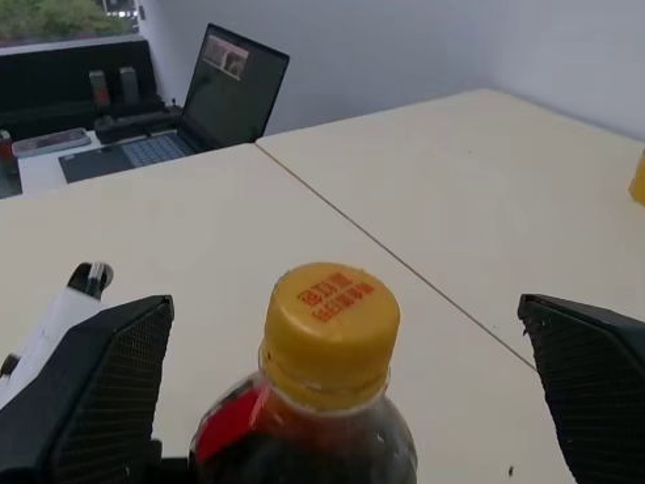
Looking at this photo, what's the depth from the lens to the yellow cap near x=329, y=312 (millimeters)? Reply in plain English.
From the viewpoint of this photo, the yellow cap near x=329, y=312 is 91mm away.
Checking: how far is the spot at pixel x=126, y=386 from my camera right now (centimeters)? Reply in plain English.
From the viewpoint of this photo, the spot at pixel x=126, y=386 is 7.6cm away.
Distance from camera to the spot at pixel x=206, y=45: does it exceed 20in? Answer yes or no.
Yes
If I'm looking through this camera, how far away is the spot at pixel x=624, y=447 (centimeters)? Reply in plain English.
The distance from the camera to the spot at pixel x=624, y=447 is 7.4cm.
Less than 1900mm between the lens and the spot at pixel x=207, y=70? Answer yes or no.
Yes
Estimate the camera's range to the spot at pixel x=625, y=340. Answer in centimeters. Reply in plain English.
From the lens, the spot at pixel x=625, y=340 is about 7.6cm away.
